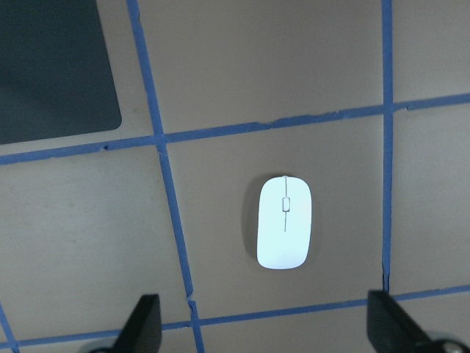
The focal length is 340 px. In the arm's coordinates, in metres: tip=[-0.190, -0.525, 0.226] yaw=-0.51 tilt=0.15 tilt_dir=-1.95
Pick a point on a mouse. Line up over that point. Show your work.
Mouse: pixel (284, 212)
Going straight down, the gripper lands at: (243, 177)
Gap right in the picture ≈ 0.046 m
Gap up in the picture ≈ -0.041 m
Picture right, in the arm's axes = (cos(yaw), sin(yaw)) = (cos(-0.51), sin(-0.51)) = (0.873, -0.488)
Picture up, in the arm's axes = (-sin(yaw), cos(yaw)) = (0.488, 0.873)
Move = gap right * picture right + gap up * picture up = 0.046 * (0.873, -0.488) + (-0.041) * (0.488, 0.873) = (0.020, -0.058) m
Target = tip + move = (-0.190, -0.525) + (0.020, -0.058) = (-0.170, -0.583) m
Distance to move = sqrt(0.020^2 + (-0.058)^2) = 0.061 m
Lined up before the move (within 0.02 m)? 0.061 >= 0.02, so no
